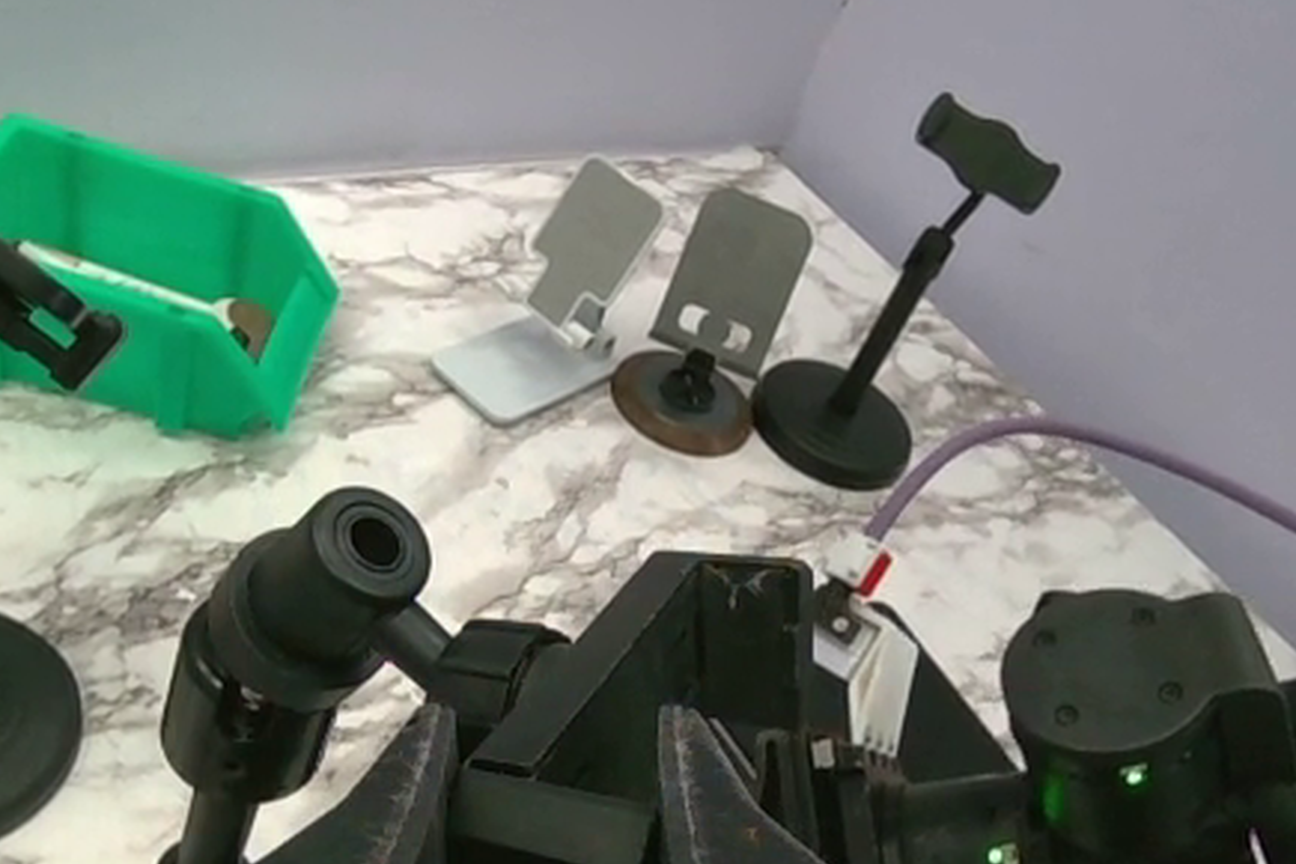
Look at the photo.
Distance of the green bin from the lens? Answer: 63.7 cm.
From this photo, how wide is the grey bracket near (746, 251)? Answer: 6.7 cm.
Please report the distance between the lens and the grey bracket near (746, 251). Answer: 67.4 cm.
